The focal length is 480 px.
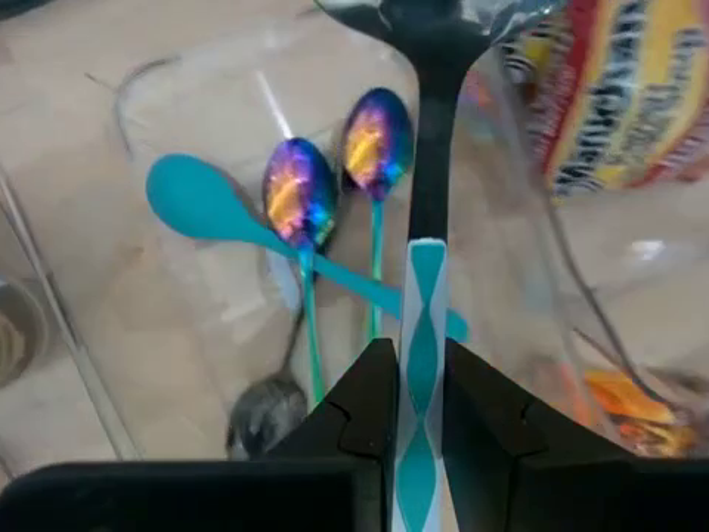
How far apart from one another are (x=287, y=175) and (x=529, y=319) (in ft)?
0.482

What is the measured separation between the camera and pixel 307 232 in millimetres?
228

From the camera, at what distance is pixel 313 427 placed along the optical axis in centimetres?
6.6

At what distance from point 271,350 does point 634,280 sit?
19.8 cm

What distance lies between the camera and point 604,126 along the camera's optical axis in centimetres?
17.6

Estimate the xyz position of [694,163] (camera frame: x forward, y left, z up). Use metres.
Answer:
(0.213, -0.155, 0.047)

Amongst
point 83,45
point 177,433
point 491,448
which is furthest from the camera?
point 177,433

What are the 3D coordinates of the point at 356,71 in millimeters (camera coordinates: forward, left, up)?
(236, -1, 96)

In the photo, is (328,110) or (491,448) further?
(328,110)

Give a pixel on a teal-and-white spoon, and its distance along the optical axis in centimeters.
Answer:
(421, 319), 9.0 centimeters

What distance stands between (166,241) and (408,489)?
195 millimetres

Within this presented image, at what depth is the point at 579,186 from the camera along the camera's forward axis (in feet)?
0.695

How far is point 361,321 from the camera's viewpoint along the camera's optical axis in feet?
0.806

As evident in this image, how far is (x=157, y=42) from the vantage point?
0.232 meters

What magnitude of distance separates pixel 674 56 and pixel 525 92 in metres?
0.051

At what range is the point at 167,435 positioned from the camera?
0.255 m

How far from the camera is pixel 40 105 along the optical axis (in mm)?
234
